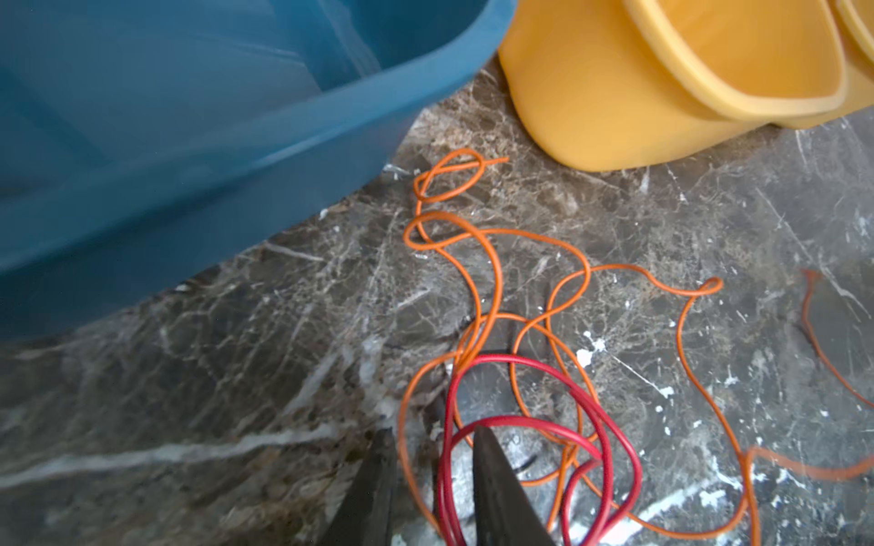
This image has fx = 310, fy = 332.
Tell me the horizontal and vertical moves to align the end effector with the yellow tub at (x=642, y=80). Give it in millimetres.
right by 67 / up by 95
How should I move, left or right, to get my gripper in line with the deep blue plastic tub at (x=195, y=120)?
left
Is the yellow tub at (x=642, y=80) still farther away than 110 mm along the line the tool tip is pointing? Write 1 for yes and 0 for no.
0
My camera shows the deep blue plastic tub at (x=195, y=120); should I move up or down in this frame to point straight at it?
up
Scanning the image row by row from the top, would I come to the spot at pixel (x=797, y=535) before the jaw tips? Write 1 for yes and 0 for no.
0
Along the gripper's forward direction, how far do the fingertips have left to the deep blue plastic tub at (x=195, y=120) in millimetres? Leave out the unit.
41
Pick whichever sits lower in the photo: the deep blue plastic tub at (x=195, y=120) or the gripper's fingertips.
the gripper's fingertips
